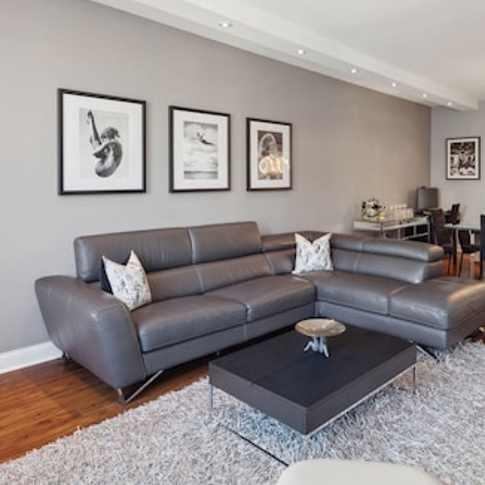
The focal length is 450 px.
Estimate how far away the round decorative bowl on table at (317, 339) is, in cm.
263.7
